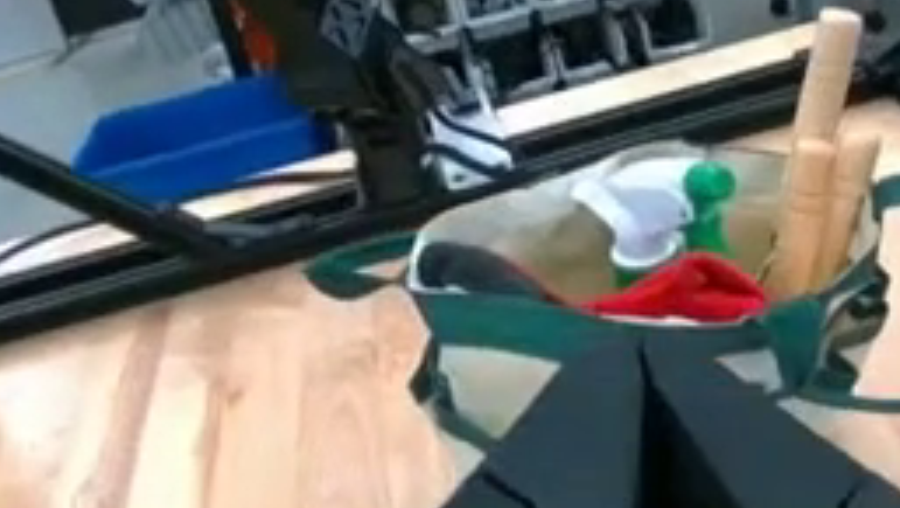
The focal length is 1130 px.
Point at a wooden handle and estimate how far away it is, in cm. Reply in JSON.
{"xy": [835, 50], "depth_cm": 42.6}
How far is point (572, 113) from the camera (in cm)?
91.3
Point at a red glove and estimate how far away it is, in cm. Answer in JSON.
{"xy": [695, 292], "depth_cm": 39.7}
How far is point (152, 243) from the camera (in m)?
0.83
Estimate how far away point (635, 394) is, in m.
0.09
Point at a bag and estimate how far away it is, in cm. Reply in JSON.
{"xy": [506, 338], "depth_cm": 40.4}
